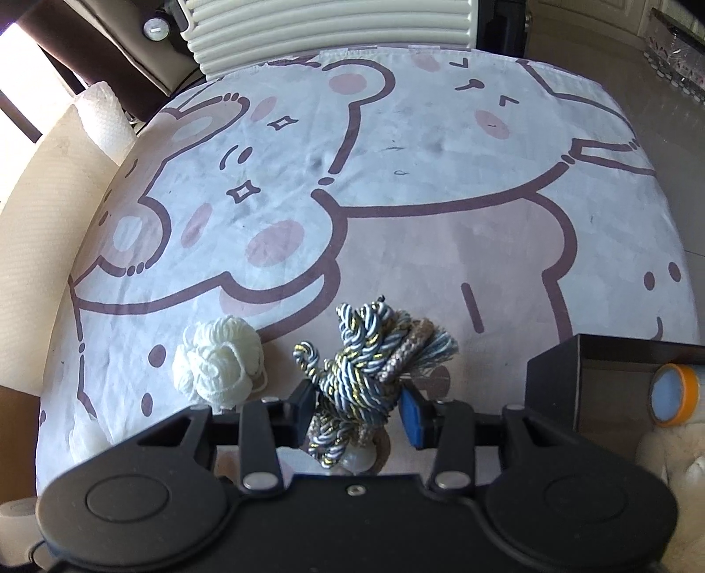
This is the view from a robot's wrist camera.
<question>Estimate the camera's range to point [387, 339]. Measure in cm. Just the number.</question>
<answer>12</answer>
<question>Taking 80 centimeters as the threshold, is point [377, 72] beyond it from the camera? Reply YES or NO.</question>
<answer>NO.</answer>
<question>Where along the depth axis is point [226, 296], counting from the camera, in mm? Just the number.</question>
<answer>245</answer>
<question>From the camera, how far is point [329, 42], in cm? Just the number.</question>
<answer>34</answer>
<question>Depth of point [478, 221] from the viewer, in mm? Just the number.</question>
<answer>233</answer>
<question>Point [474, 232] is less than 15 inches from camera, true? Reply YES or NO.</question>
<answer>YES.</answer>
